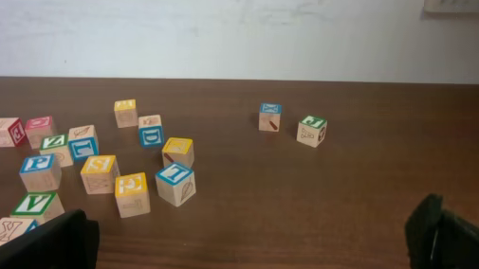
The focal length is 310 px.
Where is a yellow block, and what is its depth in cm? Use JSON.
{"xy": [131, 184], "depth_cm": 31.5}
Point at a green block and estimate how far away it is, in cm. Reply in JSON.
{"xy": [34, 205], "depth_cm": 29.0}
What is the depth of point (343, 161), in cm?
40.3
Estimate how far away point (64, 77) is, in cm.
63.8
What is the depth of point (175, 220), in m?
0.315
